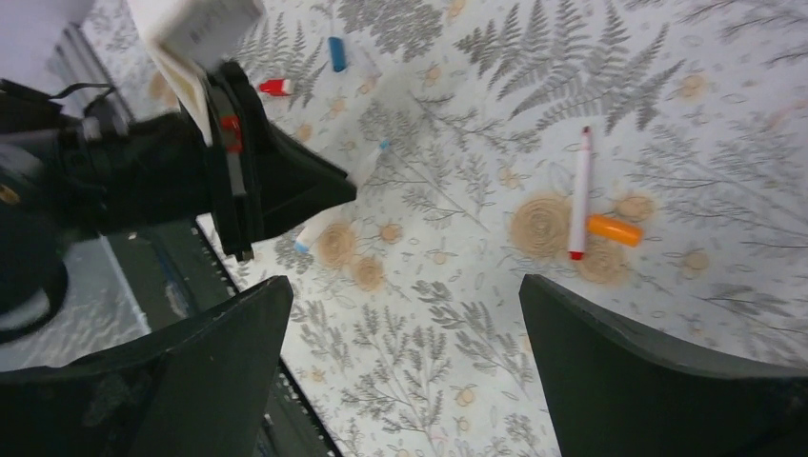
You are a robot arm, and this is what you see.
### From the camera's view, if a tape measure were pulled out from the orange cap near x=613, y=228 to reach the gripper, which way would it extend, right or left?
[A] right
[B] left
B

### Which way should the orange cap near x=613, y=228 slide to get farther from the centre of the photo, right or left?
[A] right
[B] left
A

